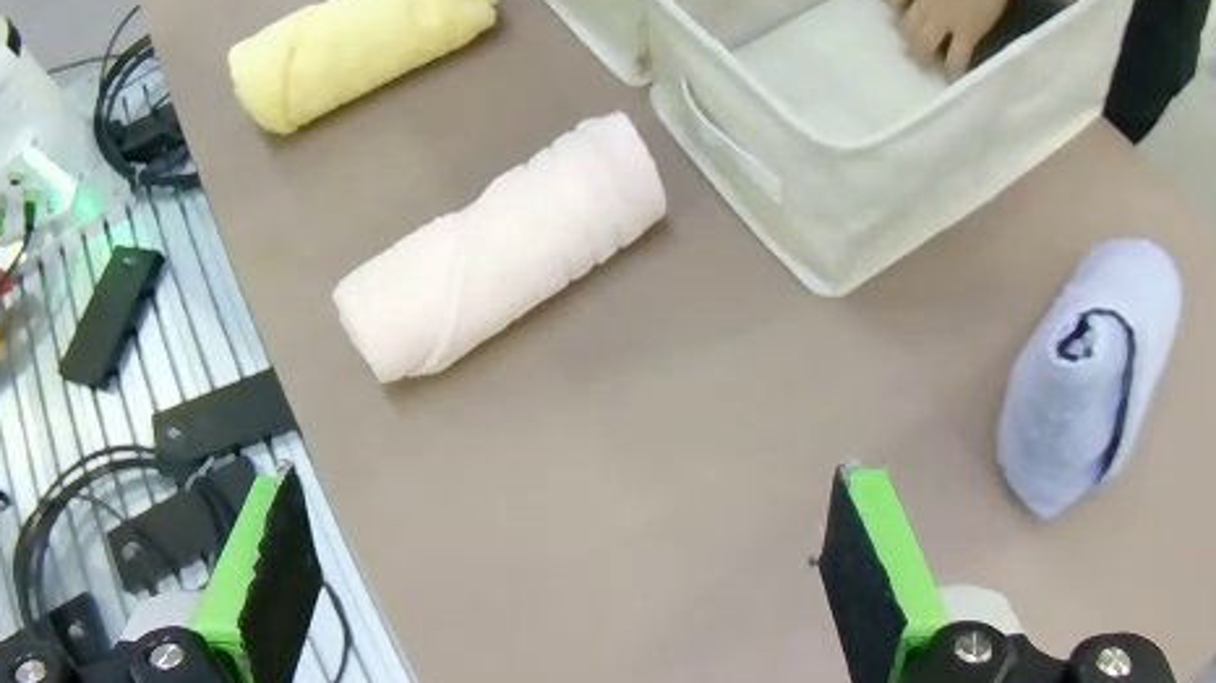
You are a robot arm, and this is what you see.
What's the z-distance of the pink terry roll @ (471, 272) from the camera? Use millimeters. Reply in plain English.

Seen from the camera, the pink terry roll @ (471, 272) lies at a depth of 566mm.

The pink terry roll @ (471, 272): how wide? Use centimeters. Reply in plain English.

The true width of the pink terry roll @ (471, 272) is 7.4cm.

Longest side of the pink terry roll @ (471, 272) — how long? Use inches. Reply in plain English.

The longest measurement of the pink terry roll @ (471, 272) is around 8.4in.

